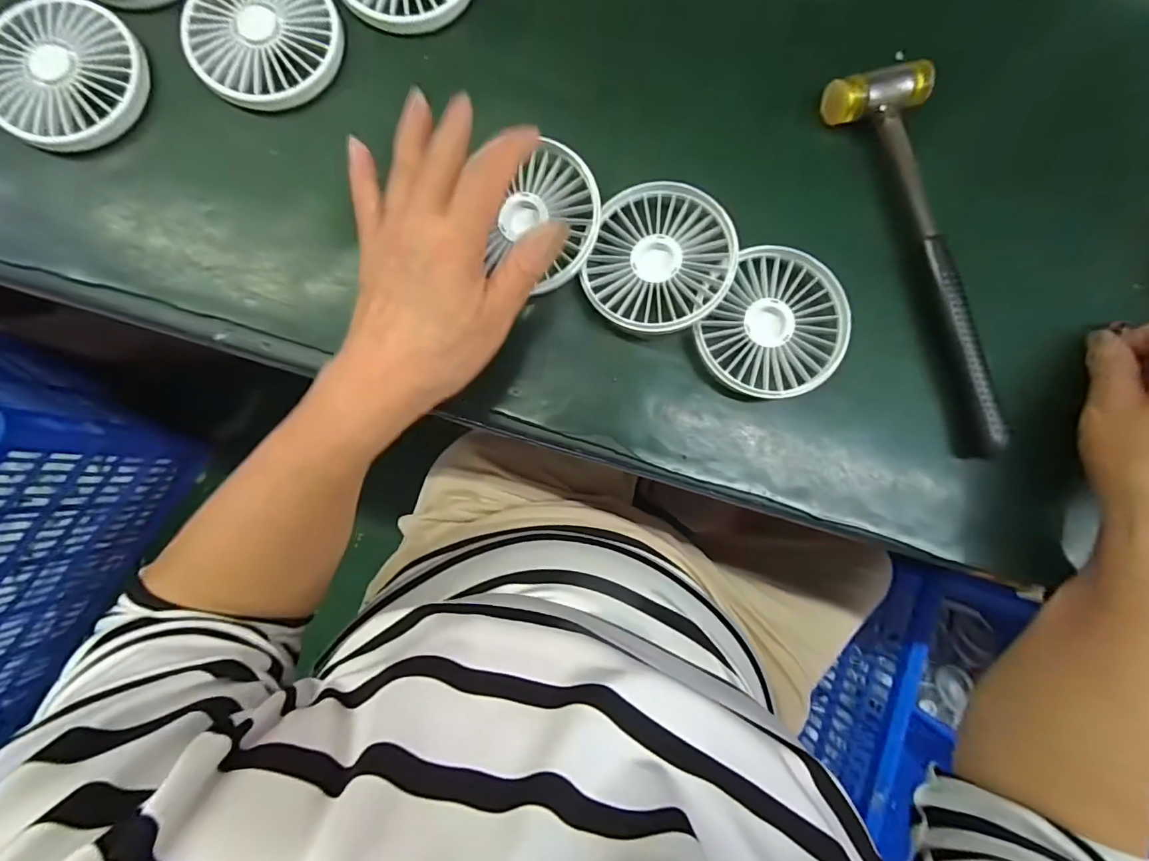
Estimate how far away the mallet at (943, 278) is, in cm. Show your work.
Edges: (903, 61), (984, 456)
True span: about 24.2 cm
Span in pixels = sqrt((984 - 903)^2 + (456 - 61)^2) = 403 px
Focal length: about 500 px
Distance = focal length * true span / span in pixels = 500 * 24.2 / 403 = 30.0 cm
